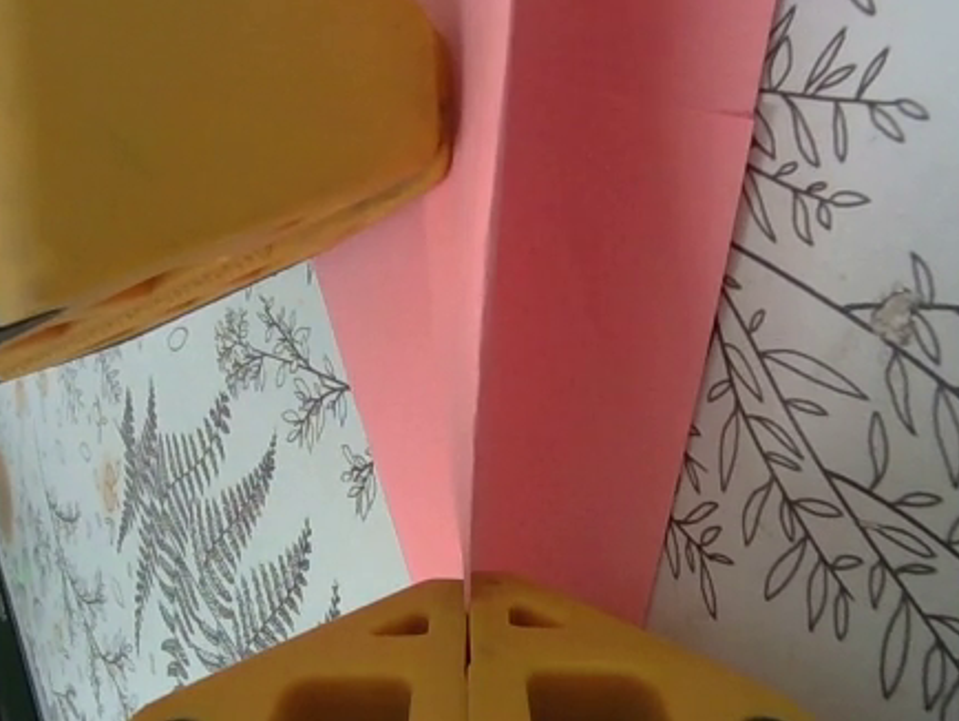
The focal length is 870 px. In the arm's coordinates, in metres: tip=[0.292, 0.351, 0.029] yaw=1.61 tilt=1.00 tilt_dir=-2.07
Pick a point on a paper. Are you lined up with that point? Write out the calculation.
Paper: at (628, 109)
Going straight down, the gripper lands at: (564, 594)
Error right in the image ~ 0.021 m
Error up in the image ~ 0.051 m
Image right, in the arm's axes = (cos(yaw), sin(yaw)) = (cos(1.61), sin(1.61)) = (-0.039, 0.999)
Image up, in the arm's axes = (-sin(yaw), cos(yaw)) = (-0.999, -0.039)
Move = error right * image right + error up * image up = 0.021 * (-0.039, 0.999) + 0.051 * (-0.999, -0.039) = (-0.052, 0.019) m
Target = tip + move = (0.292, 0.351) + (-0.052, 0.019) = (0.240, 0.370) m
Length of the move = sqrt((-0.052)**2 + 0.019**2) = 0.055 m
Lined up (within 0.02 m)? 0.055 >= 0.02, so no
